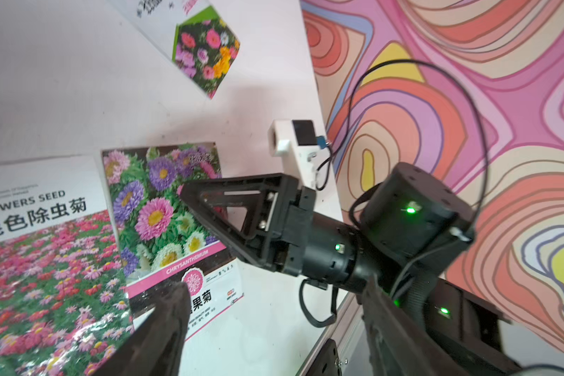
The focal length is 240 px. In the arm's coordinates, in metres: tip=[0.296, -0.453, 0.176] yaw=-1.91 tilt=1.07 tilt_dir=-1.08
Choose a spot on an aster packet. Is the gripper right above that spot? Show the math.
Aster packet: pixel (161, 210)
Going straight down, the gripper lands at: (123, 258)
Gap right in the picture ≈ 0.026 m
Gap up in the picture ≈ 0.037 m
Picture right, in the arm's axes = (cos(yaw), sin(yaw)) = (cos(-1.91), sin(-1.91)) = (-0.333, -0.943)
Picture up, in the arm's axes = (-sin(yaw), cos(yaw)) = (0.943, -0.333)
Move = gap right × picture right + gap up × picture up = 0.026 × (-0.333, -0.943) + 0.037 × (0.943, -0.333) = (0.026, -0.037) m
Target = tip + move = (0.296, -0.453) + (0.026, -0.037) = (0.322, -0.490) m
Distance to move = √(0.026² + (-0.037)²) = 0.045 m
Lined up (within 0.02 m)? 0.045 ≥ 0.02, so no
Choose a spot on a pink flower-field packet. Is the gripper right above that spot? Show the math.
Pink flower-field packet: pixel (27, 275)
Going straight down, the gripper lands at: (123, 258)
Gap right in the picture ≈ -0.056 m
Gap up in the picture ≈ -0.005 m
Picture right, in the arm's axes = (cos(yaw), sin(yaw)) = (cos(-1.91), sin(-1.91)) = (-0.333, -0.943)
Picture up, in the arm's axes = (-sin(yaw), cos(yaw)) = (0.943, -0.333)
Move = gap right × picture right + gap up × picture up = -0.056 × (-0.333, -0.943) + (-0.005) × (0.943, -0.333) = (0.014, 0.054) m
Target = tip + move = (0.296, -0.453) + (0.014, 0.054) = (0.310, -0.399) m
Distance to move = √(0.014² + 0.054²) = 0.056 m
Lined up (within 0.02 m)? 0.056 ≥ 0.02, so no
